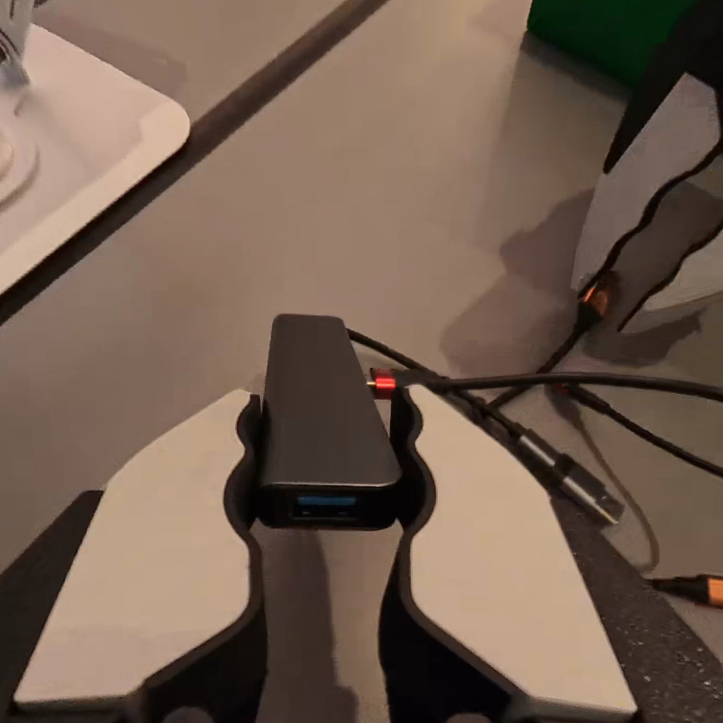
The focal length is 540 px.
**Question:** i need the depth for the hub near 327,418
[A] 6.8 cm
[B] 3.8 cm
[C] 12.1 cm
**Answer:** C

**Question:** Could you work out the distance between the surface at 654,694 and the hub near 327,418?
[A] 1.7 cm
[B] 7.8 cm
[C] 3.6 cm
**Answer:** B

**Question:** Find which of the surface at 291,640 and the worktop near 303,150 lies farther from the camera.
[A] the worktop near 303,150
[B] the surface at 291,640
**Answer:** A

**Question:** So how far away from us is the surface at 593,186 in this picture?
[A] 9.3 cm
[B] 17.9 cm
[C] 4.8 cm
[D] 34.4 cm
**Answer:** D

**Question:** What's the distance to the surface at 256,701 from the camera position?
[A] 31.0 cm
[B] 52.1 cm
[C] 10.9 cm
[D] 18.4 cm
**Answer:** D

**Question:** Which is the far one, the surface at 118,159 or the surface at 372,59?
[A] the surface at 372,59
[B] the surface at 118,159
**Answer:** A

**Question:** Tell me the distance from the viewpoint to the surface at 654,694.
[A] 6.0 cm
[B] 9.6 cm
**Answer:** A

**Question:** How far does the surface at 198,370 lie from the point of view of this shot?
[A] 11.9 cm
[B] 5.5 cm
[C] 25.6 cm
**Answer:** C

